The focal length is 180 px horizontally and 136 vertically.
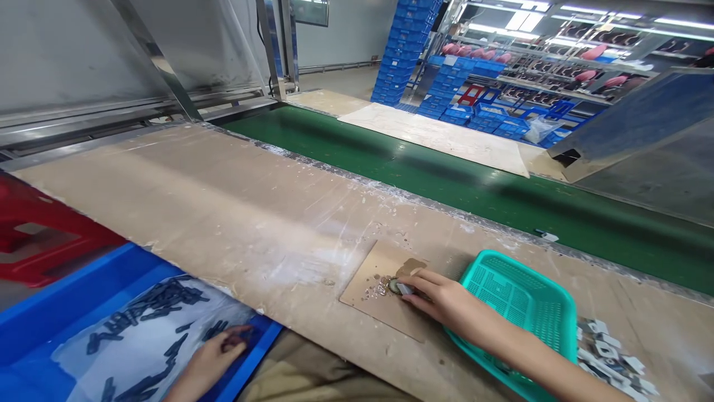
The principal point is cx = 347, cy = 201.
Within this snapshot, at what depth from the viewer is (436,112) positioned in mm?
2640

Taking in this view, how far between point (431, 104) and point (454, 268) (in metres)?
3.141

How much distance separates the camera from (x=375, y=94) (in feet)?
8.470

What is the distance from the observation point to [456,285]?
0.235 m

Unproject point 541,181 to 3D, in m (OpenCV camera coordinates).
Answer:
(0.730, -0.098, 0.667)

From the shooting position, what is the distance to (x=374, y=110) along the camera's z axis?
3.041 feet

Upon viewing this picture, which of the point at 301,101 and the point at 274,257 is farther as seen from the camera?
the point at 301,101

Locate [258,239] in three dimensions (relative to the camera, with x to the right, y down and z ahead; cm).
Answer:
(-17.3, 9.9, 34.4)

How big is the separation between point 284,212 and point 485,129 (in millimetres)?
3664

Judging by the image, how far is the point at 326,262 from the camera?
0.327m

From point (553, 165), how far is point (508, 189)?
461mm

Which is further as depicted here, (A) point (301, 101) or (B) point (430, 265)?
(A) point (301, 101)

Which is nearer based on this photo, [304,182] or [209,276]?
[209,276]

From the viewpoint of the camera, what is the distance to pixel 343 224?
392mm

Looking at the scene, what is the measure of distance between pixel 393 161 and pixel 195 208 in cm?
56.2

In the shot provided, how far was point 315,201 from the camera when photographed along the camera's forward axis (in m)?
0.423

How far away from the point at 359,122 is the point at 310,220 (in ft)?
2.166

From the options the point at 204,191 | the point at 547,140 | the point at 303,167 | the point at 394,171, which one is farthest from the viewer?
the point at 547,140

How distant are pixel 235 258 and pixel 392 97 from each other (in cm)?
335.0

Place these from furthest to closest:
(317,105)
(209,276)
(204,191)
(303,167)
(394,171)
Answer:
1. (317,105)
2. (394,171)
3. (303,167)
4. (204,191)
5. (209,276)

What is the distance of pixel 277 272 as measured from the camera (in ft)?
0.996

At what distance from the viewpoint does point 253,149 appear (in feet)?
1.751

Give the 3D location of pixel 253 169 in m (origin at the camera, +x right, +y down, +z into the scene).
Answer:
(-0.250, -0.111, 0.473)
